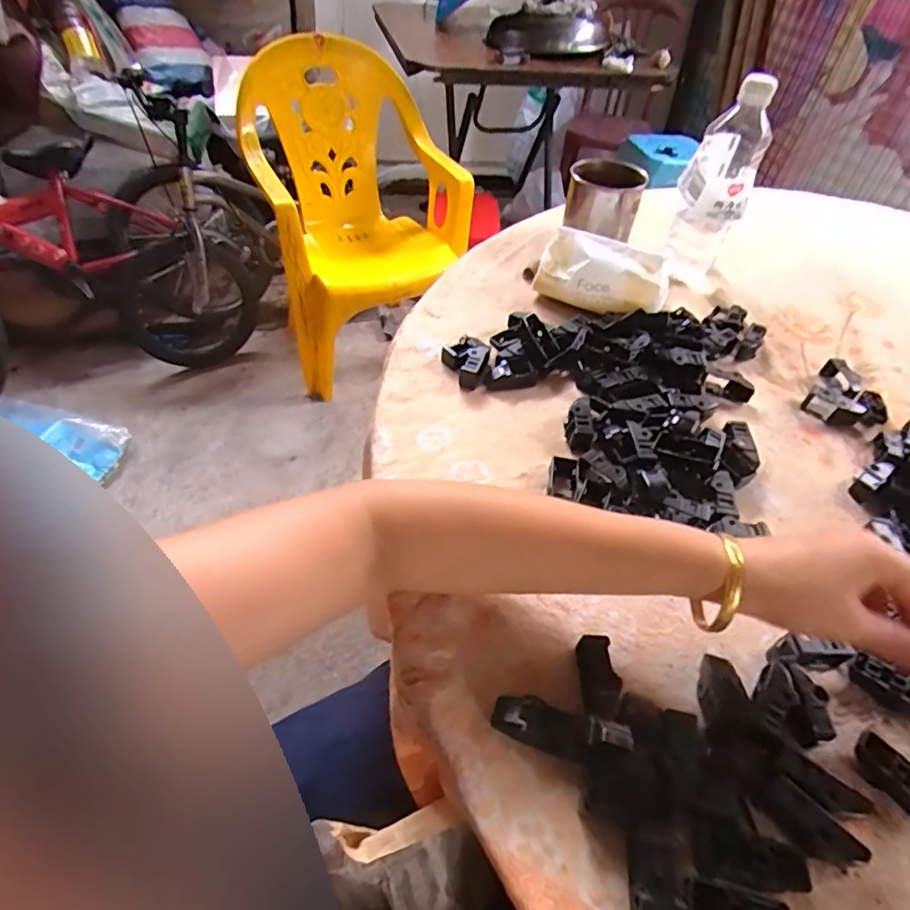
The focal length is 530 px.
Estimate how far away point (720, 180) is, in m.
0.59
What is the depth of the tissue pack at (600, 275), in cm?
59.8
